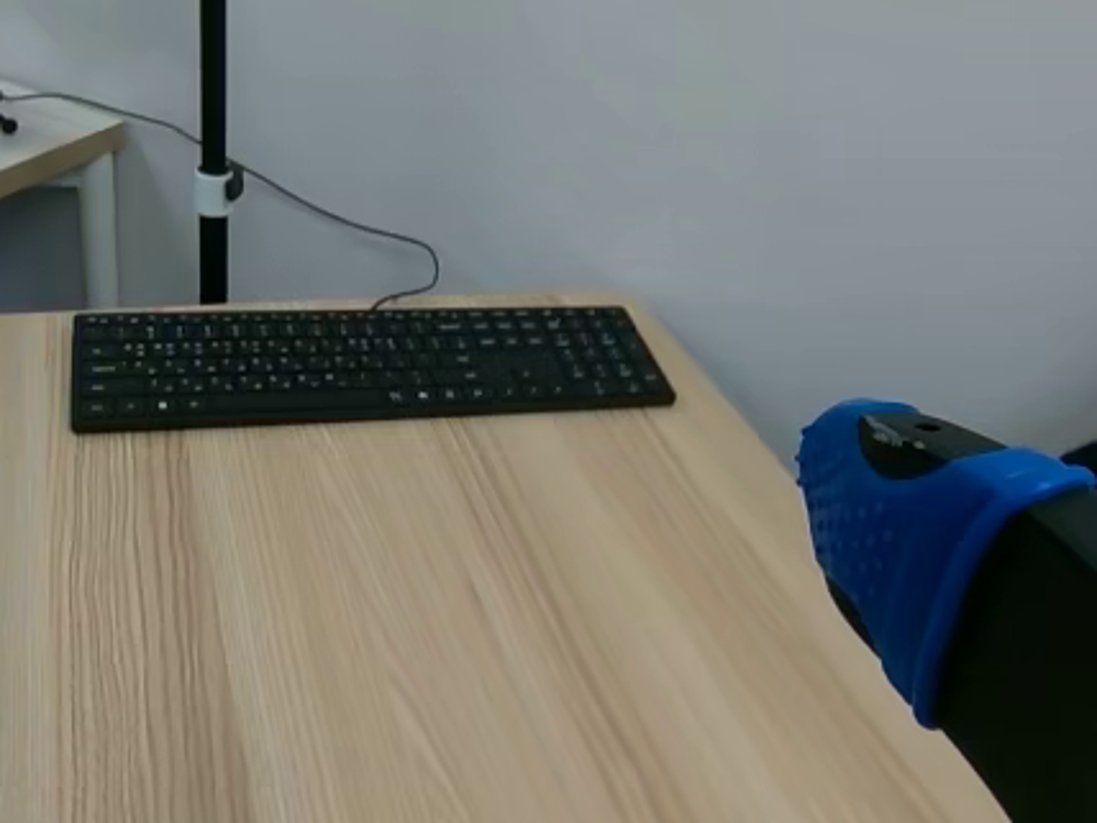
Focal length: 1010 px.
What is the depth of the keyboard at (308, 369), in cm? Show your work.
True size ≈ 40.7 cm
Endpoints: (72, 373), (656, 364)
Size in pixels = √((656 − 72)² + (373 − 364)²) = 584 px
Depth = focal length × true size ÷ size in pixels = 1010 × 40.7 ÷ 584 = 70.4 cm
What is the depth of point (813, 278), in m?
0.789
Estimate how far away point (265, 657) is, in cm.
50.0
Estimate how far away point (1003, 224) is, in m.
0.715
